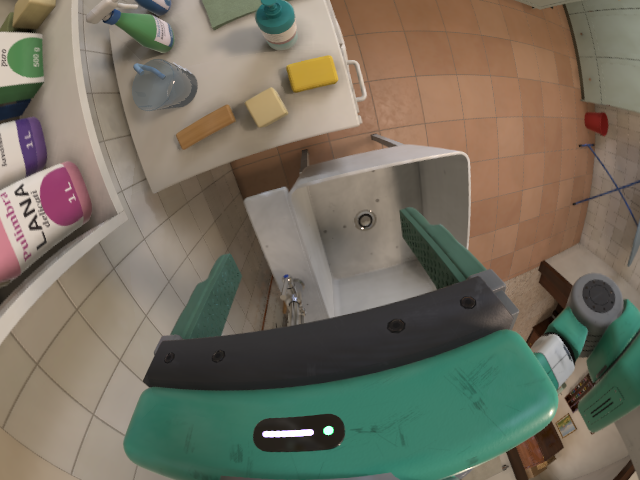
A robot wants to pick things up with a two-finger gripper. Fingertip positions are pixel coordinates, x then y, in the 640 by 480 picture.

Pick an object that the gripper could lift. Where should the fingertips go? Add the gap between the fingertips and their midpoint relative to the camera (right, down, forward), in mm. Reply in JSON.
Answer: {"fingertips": [[203, 114], [213, 139]], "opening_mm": 66, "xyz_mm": [-257, -260, 476]}

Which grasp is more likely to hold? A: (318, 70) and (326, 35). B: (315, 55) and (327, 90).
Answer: B

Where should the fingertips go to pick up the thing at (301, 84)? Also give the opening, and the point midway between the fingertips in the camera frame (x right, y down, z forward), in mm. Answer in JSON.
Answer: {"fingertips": [[306, 58], [317, 92]], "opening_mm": 86, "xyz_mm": [-17, -355, 439]}

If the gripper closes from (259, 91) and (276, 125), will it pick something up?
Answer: Yes

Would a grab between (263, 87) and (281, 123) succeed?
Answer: Yes

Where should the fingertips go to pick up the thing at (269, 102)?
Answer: [[249, 118], [285, 98]]

